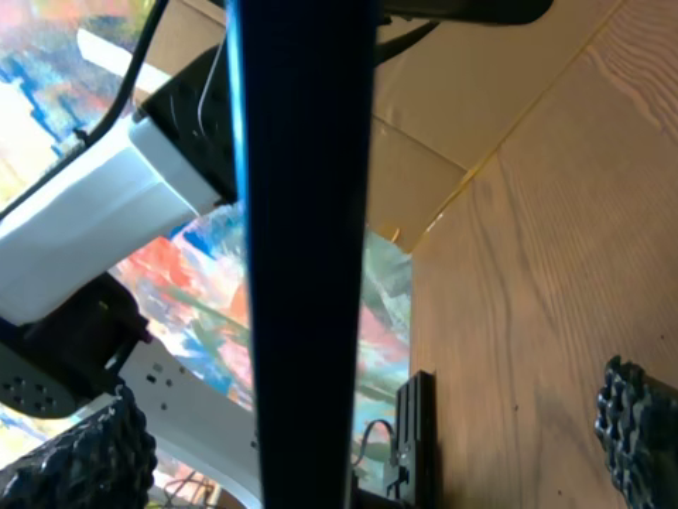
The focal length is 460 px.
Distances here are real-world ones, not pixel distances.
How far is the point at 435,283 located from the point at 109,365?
528mm

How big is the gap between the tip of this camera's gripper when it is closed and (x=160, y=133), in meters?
0.159

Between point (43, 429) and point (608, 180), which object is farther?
point (43, 429)

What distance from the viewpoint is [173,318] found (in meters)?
1.240

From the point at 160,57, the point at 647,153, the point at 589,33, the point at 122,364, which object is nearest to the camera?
the point at 122,364

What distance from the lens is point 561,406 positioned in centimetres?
39.0

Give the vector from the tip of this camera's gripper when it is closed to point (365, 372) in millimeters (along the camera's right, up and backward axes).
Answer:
(65, -272, -1096)

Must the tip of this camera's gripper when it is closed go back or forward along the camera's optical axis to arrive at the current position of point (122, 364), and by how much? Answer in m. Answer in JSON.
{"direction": "forward", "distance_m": 0.252}

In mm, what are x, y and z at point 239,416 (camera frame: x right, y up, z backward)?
(-85, -140, -399)

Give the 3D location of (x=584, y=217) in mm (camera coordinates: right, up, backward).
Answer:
(265, 41, -483)

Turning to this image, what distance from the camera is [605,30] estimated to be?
62.7 cm

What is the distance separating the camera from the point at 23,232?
0.810 ft

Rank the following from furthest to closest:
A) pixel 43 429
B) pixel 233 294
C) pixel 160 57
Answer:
1. pixel 43 429
2. pixel 233 294
3. pixel 160 57

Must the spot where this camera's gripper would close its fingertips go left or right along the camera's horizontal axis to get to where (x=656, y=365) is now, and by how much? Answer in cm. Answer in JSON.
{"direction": "right", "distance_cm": 23.1}

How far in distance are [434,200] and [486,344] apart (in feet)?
1.314

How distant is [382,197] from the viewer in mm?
905

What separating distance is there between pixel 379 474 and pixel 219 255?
65.2cm

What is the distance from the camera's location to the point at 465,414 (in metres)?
0.510

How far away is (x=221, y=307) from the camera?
3.873 feet

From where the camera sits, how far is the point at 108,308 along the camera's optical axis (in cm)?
34.5

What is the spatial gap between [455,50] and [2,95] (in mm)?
872

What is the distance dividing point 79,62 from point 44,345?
0.757 m

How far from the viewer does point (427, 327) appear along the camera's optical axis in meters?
0.704

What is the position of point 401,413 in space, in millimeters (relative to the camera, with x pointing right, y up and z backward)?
(84, -210, -603)

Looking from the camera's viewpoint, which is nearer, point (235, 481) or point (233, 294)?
point (235, 481)

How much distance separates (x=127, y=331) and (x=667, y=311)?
0.416m
